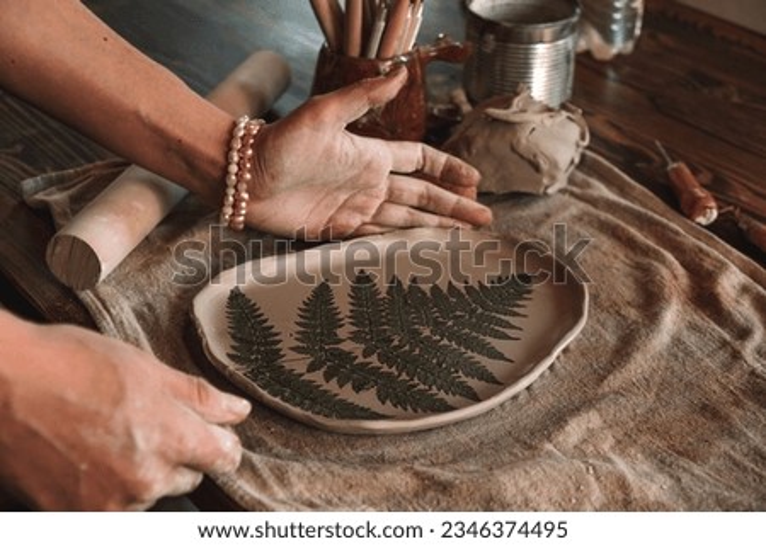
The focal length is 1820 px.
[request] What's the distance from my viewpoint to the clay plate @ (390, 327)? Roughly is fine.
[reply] 1.2 m
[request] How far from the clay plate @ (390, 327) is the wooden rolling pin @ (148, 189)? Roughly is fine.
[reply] 0.2 m
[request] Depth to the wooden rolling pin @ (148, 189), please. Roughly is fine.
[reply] 1.3 m
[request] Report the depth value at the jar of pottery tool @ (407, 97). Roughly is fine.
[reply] 1.4 m
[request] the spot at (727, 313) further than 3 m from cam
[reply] no
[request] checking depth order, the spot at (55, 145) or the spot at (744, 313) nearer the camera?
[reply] the spot at (744, 313)
